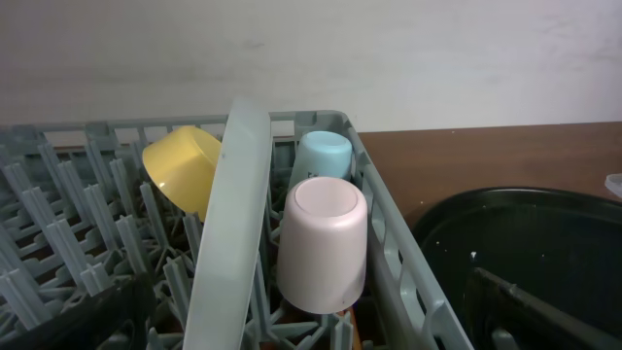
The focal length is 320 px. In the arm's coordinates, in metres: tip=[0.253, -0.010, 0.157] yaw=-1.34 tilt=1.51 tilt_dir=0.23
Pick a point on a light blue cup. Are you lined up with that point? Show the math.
Light blue cup: pixel (325, 149)
Going straight down, the gripper lands: below the picture
Offset right in the picture ≈ 0.014 m
Offset up in the picture ≈ 0.228 m
Picture right, in the arm's axes = (cos(yaw), sin(yaw)) = (cos(-1.34), sin(-1.34)) = (0.229, -0.973)
Picture up, in the arm's axes = (-sin(yaw), cos(yaw)) = (0.973, 0.229)
Move = offset right × picture right + offset up × picture up = 0.014 × (0.229, -0.973) + 0.228 × (0.973, 0.229) = (0.225, 0.039) m
New position = tip + move = (0.253, -0.010) + (0.225, 0.039) = (0.478, 0.029) m
Distance to move = √(0.225² + 0.039²) = 0.228 m
Lined up (within 0.02 m)? 0.228 ≥ 0.02, so no
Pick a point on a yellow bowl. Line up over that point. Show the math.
Yellow bowl: pixel (180, 158)
Going straight down, the gripper lands: below the picture
Offset right in the picture ≈ -0.121 m
Offset up in the picture ≈ 0.194 m
Picture right, in the arm's axes = (cos(yaw), sin(yaw)) = (cos(-1.34), sin(-1.34)) = (0.229, -0.973)
Picture up, in the arm's axes = (-sin(yaw), cos(yaw)) = (0.973, 0.229)
Move = offset right × picture right + offset up × picture up = -0.121 × (0.229, -0.973) + 0.194 × (0.973, 0.229) = (0.161, 0.162) m
New position = tip + move = (0.253, -0.010) + (0.161, 0.162) = (0.414, 0.152) m
Distance to move = √(0.161² + 0.162²) = 0.228 m
Already lined up (within 0.02 m)? 0.228 ≥ 0.02, so no
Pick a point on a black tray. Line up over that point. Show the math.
Black tray: pixel (538, 234)
Going straight down, the gripper lands: below the picture
Offset right in the picture ≈ 0.258 m
Offset up in the picture ≈ 0.212 m
Picture right, in the arm's axes = (cos(yaw), sin(yaw)) = (cos(-1.34), sin(-1.34)) = (0.229, -0.973)
Picture up, in the arm's axes = (-sin(yaw), cos(yaw)) = (0.973, 0.229)
Move = offset right × picture right + offset up × picture up = 0.258 × (0.229, -0.973) + 0.212 × (0.973, 0.229) = (0.265, -0.202) m
New position = tip + move = (0.253, -0.010) + (0.265, -0.202) = (0.518, -0.212) m
Distance to move = √(0.265² + (-0.202)²) = 0.333 m
Already lined up (within 0.02 m)? 0.333 ≥ 0.02, so no
